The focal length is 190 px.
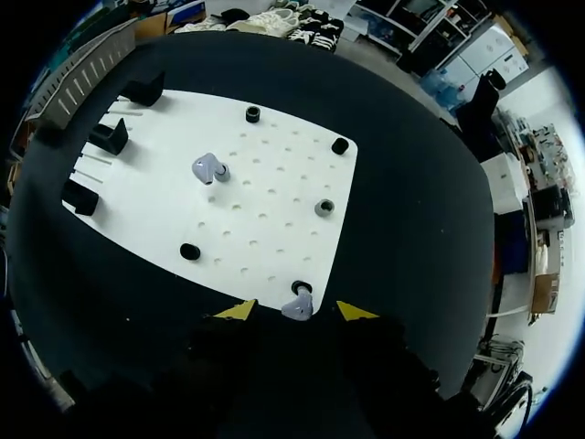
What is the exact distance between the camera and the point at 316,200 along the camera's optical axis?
0.147 m

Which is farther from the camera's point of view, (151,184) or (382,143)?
(382,143)

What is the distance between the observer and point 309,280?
137 millimetres

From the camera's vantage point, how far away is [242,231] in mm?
132

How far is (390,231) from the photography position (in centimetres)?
16.7

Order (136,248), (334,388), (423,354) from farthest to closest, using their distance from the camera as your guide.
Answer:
1. (423,354)
2. (334,388)
3. (136,248)

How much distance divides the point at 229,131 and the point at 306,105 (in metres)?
0.086

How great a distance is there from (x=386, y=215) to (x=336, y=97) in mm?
146

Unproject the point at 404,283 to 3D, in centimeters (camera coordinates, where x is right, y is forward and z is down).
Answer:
(10.6, 16.4, 5.3)

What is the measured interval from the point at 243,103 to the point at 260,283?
0.518 feet

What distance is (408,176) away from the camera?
7.33 inches

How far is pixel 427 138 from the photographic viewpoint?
21.4 centimetres

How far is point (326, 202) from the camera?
136 millimetres

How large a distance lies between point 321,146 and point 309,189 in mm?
44

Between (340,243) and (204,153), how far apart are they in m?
0.133

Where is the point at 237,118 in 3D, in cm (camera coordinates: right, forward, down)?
(-5.2, 14.3, -9.8)

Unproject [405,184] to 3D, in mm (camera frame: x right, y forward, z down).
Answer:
(119, 182, -50)

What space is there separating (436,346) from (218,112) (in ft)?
1.184

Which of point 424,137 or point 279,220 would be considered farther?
point 424,137

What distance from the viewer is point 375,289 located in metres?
0.155

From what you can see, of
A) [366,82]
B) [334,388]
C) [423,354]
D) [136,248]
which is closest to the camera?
[136,248]

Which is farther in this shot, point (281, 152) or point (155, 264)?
point (281, 152)

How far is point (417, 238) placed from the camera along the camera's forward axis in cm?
17.5
